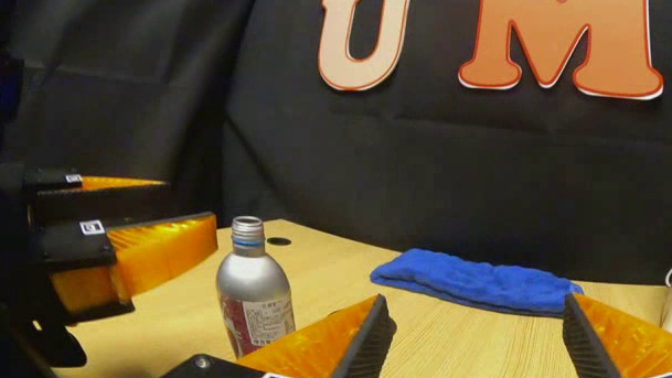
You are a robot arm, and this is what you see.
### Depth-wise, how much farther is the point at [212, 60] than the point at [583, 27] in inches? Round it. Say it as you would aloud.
Twenty-three inches.

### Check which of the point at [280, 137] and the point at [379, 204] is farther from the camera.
The point at [280, 137].

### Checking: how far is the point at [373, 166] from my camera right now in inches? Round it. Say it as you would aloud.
Twenty-nine inches.

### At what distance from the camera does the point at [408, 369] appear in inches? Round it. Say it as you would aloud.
Fourteen inches.

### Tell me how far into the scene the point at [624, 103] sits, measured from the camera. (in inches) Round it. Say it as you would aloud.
Fifteen inches.

